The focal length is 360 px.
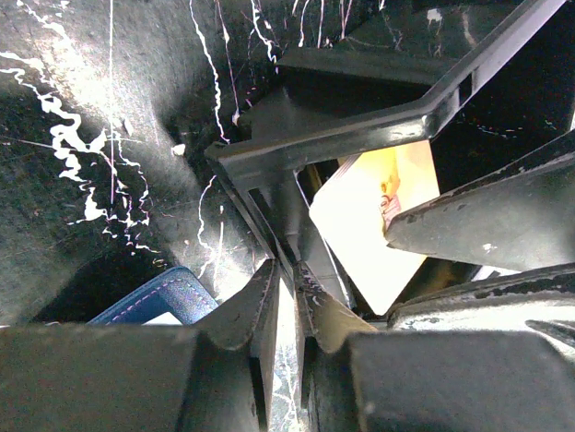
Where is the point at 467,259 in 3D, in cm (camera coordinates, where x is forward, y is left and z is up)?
(13.4, -6.8, -1.7)

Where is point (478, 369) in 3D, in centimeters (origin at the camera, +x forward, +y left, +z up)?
(3.1, -1.7, -1.4)

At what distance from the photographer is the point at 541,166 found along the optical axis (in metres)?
0.108

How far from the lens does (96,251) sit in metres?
0.127

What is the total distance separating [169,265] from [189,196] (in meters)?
0.031

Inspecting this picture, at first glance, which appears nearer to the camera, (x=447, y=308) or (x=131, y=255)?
(x=447, y=308)

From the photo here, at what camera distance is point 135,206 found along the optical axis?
5.16 inches

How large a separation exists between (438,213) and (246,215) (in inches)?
2.67

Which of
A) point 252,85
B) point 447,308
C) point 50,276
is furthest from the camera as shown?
point 252,85

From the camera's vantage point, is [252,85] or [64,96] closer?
[64,96]

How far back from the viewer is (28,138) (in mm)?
103

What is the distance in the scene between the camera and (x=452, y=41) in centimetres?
11.8

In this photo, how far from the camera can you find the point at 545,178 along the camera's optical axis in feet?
0.352

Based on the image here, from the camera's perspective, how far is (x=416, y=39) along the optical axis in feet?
0.440

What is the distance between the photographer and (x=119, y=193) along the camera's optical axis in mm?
125

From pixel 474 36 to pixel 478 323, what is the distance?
8.8 cm

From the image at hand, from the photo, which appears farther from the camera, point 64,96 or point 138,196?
point 138,196

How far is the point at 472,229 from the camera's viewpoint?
12.5cm

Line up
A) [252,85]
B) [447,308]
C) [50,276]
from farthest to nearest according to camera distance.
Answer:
[252,85] > [50,276] > [447,308]

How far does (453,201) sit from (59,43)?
128 millimetres

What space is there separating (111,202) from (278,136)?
0.064 m

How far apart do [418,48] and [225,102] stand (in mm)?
73

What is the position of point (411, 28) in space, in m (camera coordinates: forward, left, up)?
(0.145, -0.050, 0.076)
